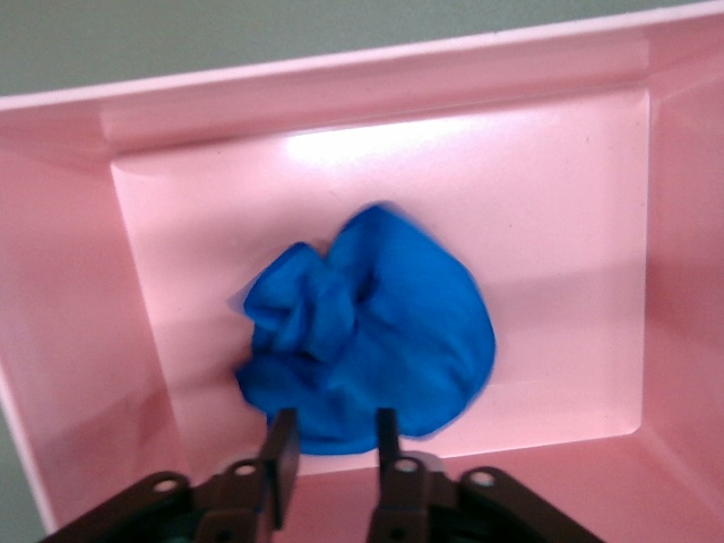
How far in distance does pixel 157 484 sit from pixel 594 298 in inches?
9.82

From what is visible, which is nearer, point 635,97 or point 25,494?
point 635,97

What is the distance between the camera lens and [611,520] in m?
0.234

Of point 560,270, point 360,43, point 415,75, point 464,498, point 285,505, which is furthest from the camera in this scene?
point 560,270

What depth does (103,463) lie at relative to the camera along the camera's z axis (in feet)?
0.698

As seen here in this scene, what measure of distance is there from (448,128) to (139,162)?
170 millimetres

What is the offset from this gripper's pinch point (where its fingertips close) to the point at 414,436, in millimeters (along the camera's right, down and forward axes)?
(40, 35, 91)

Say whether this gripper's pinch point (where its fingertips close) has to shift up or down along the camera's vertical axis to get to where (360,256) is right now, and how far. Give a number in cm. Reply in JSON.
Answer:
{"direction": "up", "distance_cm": 6.9}

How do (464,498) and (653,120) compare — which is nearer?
(464,498)

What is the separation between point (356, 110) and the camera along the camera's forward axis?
21.5 cm

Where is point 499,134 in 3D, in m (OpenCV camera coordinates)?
(0.074, -0.076, 0.239)

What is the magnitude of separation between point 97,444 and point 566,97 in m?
0.296

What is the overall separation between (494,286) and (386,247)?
76mm

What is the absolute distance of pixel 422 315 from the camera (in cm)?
24.0

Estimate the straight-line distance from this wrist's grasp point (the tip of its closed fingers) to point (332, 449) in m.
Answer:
0.107

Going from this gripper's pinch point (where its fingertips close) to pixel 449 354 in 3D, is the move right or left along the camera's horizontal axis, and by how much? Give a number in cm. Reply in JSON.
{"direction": "right", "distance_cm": 5.9}

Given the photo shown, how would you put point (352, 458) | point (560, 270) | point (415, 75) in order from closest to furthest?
point (415, 75)
point (560, 270)
point (352, 458)

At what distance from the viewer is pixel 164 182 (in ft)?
0.793

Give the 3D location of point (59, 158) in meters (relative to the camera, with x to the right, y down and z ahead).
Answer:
(-0.143, -0.053, 0.202)

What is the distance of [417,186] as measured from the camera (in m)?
0.246

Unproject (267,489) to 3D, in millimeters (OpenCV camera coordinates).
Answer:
(-25, 55, 112)

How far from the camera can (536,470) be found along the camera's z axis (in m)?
0.273

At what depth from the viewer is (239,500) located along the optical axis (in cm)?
10.1

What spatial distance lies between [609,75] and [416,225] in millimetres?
119

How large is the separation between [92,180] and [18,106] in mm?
89

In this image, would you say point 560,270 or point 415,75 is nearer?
point 415,75

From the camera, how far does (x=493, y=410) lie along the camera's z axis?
0.927 ft
